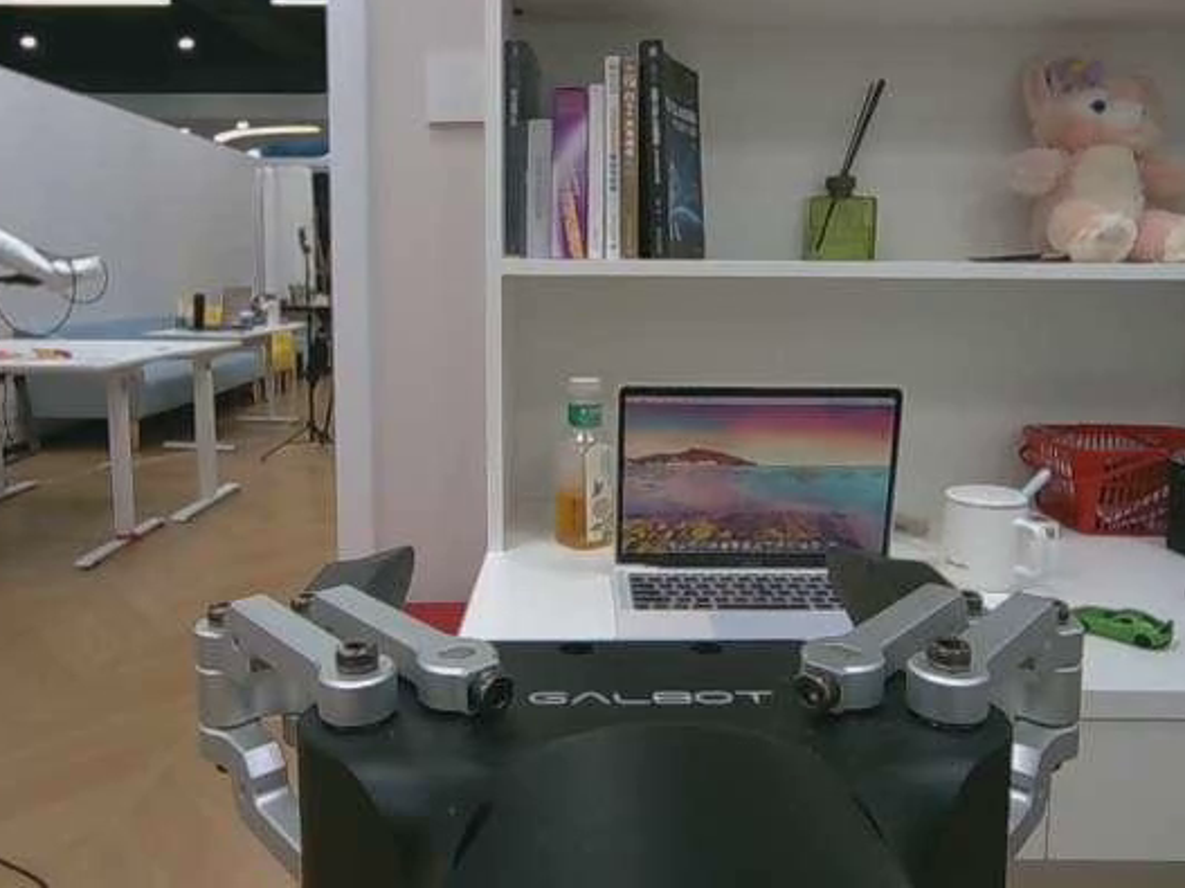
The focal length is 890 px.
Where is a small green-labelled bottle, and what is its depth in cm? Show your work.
Position in the image: (839, 230)
Edge pixels: (806, 218), (875, 218)
Apparent size = 875 - 806 = 69 px
Physical size ≈ 9.4 cm
Depth = focal length · physical size / apparent size = 890 · 9.4 / 69 = 121.2 cm
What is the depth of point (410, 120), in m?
1.239
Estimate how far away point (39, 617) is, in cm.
277.9
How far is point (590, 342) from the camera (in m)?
1.260
